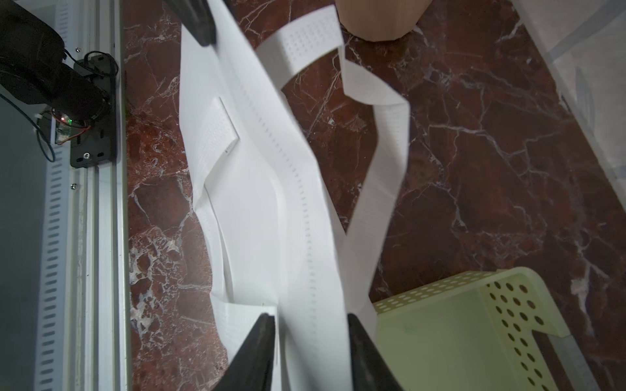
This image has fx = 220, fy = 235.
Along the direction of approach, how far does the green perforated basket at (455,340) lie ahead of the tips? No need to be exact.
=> 0.11 m
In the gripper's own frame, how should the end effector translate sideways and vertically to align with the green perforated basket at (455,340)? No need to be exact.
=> right by 0.19 m, down by 0.19 m
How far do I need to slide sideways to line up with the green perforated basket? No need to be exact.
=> right by 0.19 m
